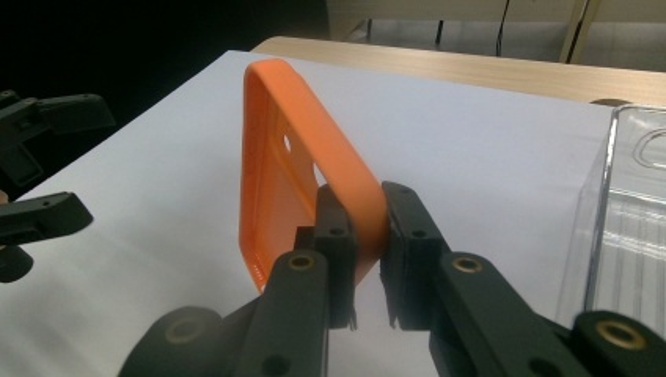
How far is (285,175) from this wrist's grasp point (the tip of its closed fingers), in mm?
37

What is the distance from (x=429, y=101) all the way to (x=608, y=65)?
4.872ft

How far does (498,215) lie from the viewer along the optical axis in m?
0.262

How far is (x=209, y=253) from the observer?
11.63 inches

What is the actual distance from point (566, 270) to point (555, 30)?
69.89 inches

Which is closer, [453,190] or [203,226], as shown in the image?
[453,190]

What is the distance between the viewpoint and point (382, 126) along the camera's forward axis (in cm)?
36.4

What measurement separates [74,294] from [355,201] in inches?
12.98

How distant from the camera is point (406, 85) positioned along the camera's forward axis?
0.405 meters

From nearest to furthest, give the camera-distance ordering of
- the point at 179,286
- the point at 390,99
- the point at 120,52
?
the point at 179,286, the point at 390,99, the point at 120,52

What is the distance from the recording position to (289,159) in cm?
12.4

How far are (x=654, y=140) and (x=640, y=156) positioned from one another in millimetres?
15

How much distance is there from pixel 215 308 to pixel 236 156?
17.9 cm

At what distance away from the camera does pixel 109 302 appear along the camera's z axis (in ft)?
0.929

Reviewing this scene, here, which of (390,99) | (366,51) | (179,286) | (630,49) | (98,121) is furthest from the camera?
(630,49)

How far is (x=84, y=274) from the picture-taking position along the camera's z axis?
1.018 feet

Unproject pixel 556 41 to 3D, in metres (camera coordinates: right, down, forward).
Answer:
(1.005, -0.655, 1.515)

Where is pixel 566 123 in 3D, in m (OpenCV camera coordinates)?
(0.215, -0.059, 0.311)

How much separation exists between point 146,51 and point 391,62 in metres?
0.749

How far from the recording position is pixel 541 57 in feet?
4.825

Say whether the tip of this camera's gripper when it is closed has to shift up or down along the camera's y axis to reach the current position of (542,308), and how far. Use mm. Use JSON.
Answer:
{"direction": "down", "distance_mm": 69}

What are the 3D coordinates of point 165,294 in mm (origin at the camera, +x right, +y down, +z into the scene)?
(-136, 87, 277)

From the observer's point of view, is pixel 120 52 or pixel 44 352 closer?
pixel 44 352

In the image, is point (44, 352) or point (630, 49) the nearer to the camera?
point (44, 352)

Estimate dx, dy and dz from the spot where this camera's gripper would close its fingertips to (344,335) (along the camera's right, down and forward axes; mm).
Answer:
(-1, 92, 114)

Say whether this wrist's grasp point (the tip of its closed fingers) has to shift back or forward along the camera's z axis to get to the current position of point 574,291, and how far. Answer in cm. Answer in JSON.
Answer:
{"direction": "forward", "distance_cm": 9.6}

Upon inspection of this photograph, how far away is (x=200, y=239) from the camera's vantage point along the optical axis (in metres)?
0.309
